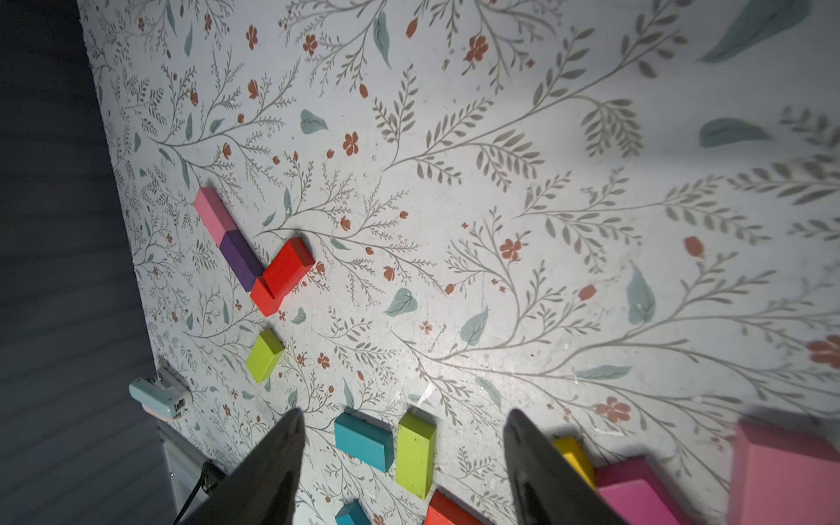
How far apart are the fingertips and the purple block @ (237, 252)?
The Euclidean distance from the gripper fingertips to the purple block @ (237, 252) is 29.3 centimeters.
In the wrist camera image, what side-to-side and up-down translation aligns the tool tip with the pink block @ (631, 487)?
Centering the claw on the pink block @ (631, 487) means moving it 12.5 centimeters to the right and 9.4 centimeters down.
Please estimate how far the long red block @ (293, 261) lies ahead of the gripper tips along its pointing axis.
The approach depth from the fingertips to the long red block @ (293, 261) is about 18.0 centimeters.
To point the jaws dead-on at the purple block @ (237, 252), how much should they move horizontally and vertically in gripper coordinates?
The alignment correction needed for the purple block @ (237, 252) in the gripper's own frame is 18.5 centimeters to the left and 5.0 centimeters down.
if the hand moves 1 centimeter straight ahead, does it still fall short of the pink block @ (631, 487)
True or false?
True.
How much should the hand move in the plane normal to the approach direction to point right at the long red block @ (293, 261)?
The alignment correction needed for the long red block @ (293, 261) in gripper coordinates is 10.7 centimeters to the left and 3.8 centimeters down.
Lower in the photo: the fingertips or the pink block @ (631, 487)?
In the photo, the pink block @ (631, 487) appears lower than the fingertips.
